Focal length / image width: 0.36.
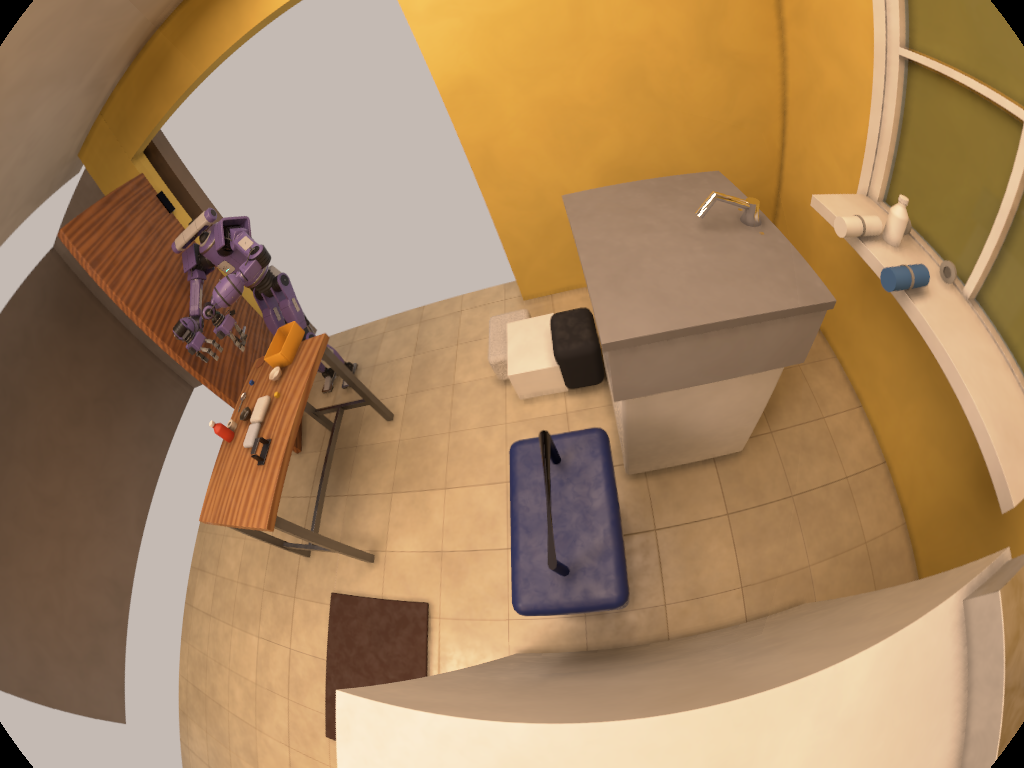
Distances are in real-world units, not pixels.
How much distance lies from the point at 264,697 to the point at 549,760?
7.273 feet

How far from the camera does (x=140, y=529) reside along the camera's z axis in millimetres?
2342

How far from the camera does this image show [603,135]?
1490 mm

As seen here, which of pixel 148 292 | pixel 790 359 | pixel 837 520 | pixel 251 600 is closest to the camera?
pixel 790 359

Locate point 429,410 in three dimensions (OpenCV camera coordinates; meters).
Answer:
(-0.476, 0.153, 2.093)

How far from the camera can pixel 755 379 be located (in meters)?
0.97

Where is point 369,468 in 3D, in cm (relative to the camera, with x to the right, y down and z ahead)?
(-81.9, 48.6, 198.1)

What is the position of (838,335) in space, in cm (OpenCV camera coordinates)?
(173.2, -25.7, 141.1)

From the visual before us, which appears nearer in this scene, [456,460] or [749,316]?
[749,316]

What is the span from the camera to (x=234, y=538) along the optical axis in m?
1.97

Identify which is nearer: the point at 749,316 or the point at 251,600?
the point at 749,316

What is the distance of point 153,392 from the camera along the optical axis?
290.1cm

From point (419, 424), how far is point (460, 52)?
1.94 meters

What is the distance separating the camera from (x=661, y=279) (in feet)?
2.73

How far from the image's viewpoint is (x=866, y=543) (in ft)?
3.13

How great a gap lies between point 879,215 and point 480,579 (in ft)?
7.31

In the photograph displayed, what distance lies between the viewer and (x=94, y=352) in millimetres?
2117

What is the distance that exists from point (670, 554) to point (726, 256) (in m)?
1.12

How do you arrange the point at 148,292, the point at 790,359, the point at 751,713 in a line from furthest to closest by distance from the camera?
the point at 148,292
the point at 790,359
the point at 751,713

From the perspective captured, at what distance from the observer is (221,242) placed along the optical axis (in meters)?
1.35

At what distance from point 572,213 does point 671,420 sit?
75.9cm

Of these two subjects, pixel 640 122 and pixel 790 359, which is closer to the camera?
pixel 790 359

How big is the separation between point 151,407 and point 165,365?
568 millimetres
